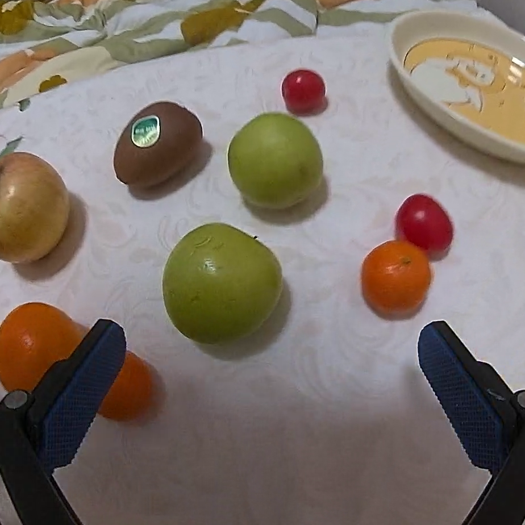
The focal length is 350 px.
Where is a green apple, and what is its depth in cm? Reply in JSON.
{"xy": [223, 284], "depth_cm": 13.7}
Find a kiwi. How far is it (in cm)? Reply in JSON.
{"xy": [158, 141], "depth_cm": 19.5}
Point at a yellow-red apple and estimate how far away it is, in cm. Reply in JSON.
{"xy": [21, 208], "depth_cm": 16.2}
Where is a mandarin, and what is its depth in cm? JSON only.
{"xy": [395, 284], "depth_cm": 15.1}
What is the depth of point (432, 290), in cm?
17.2
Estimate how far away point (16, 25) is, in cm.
67.7
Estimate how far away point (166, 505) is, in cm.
12.5
